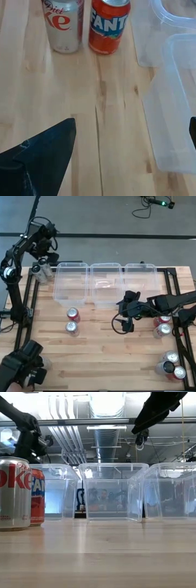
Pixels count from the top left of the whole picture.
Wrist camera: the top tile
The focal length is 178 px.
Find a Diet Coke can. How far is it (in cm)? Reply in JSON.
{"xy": [63, 22], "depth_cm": 27.7}
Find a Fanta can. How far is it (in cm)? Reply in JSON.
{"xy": [108, 24], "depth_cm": 29.2}
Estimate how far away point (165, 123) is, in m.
0.304
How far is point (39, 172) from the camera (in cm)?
6.8
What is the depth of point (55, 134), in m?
0.083
